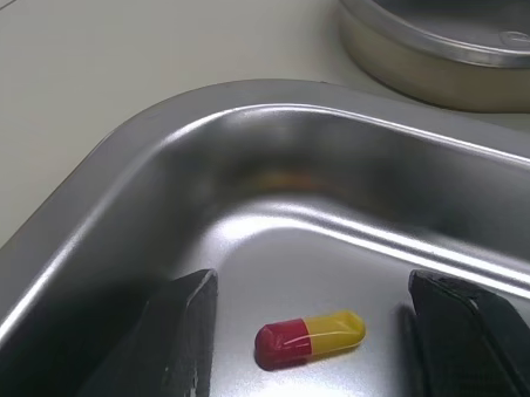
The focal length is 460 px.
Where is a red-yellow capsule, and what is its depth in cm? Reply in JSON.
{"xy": [290, 342], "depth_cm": 9.1}
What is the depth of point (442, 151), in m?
0.101
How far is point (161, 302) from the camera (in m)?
0.085
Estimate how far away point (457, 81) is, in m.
0.133
